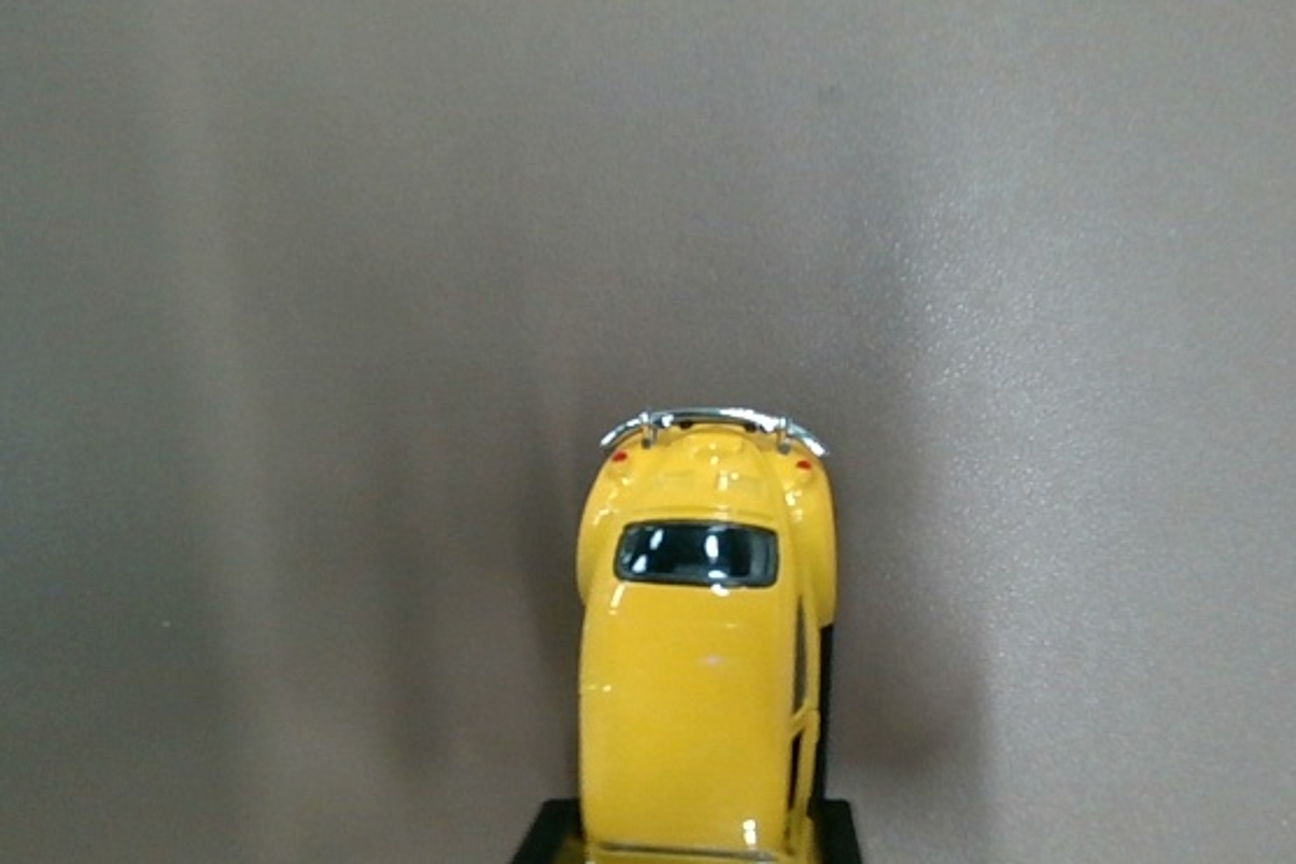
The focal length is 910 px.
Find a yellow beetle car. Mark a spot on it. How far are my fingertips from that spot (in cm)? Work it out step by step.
Where the fingertips would meet: at (696, 849), depth: about 16.4 cm
Yellow beetle car: at (707, 527), depth: about 14.1 cm
Ahead = object depth - fingertip depth = 14.1 - 16.4 = -2.3 cm
Right of the fingertips: about 0.3 cm
Down from the fingertips: about -5.9 cm
Straight-line distance = sqrt(ahead^2 + right^2 + down^2) = sqrt((-2.3)^2 + 0.3^2 + (-5.9)^2) = 6.3 cm
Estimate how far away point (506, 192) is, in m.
0.169
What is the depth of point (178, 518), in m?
0.180
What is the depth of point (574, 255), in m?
0.170
